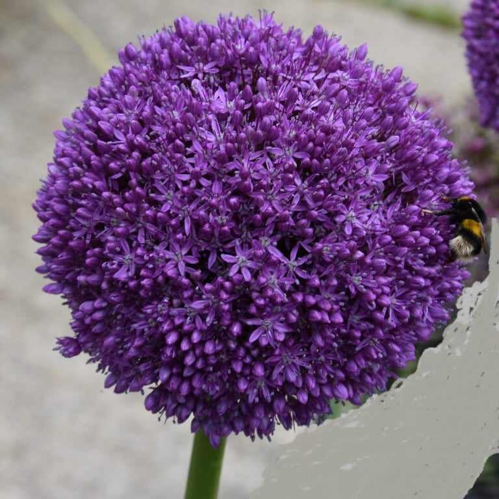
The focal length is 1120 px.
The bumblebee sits 31.4 centimeters from the camera.
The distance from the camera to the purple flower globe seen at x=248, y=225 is 29.7 centimeters.
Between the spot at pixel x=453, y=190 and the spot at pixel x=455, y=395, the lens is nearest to the spot at pixel x=455, y=395.
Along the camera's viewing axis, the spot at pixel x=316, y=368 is 30.4 centimeters out.
